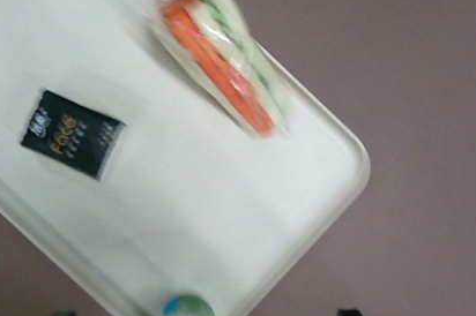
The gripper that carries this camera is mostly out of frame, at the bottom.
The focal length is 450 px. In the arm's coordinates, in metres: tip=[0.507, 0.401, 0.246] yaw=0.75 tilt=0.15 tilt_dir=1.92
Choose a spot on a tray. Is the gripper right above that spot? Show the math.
Tray: at (202, 208)
Where the gripper would land: (215, 222)
Gap right in the image ≈ -0.011 m
Gap up in the image ≈ 0.013 m
Image right, in the arm's axes = (cos(yaw), sin(yaw)) = (cos(0.75), sin(0.75)) = (0.732, 0.682)
Image up, in the arm's axes = (-sin(yaw), cos(yaw)) = (-0.682, 0.732)
Move = gap right * image right + gap up * image up = -0.011 * (0.732, 0.682) + 0.013 * (-0.682, 0.732) = (-0.017, 0.002) m
New position = tip + move = (0.507, 0.401) + (-0.017, 0.002) = (0.490, 0.403) m
Distance to move = sqrt((-0.017)^2 + 0.002^2) = 0.017 m
Lined up (within 0.02 m)? 0.017 < 0.02, so yes
